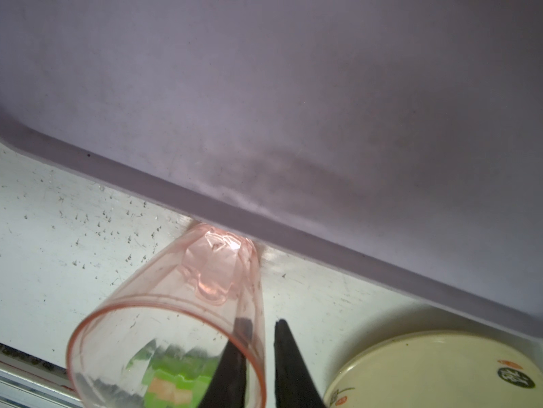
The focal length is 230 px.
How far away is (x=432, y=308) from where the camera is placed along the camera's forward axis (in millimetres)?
160

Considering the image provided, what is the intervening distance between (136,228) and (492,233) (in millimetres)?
216

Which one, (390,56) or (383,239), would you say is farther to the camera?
(383,239)

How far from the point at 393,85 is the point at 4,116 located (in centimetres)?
20.7

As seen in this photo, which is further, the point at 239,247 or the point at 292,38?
the point at 239,247

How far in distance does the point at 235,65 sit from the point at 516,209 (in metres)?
0.166

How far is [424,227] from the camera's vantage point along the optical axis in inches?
5.40

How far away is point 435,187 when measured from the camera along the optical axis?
0.129m

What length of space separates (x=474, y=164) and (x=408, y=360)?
135 millimetres

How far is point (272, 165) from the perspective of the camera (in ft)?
0.418

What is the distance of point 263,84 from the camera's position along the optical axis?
11.3 centimetres

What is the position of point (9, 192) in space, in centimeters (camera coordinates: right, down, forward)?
(-17.3, -0.7, 14.2)

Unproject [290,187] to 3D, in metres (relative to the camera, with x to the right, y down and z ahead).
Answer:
(0.011, -0.009, 0.132)

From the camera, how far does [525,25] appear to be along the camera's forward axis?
10.4 centimetres

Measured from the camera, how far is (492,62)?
0.355 feet

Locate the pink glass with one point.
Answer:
(147, 283)

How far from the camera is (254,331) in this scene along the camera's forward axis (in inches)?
3.46

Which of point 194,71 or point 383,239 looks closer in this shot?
point 194,71
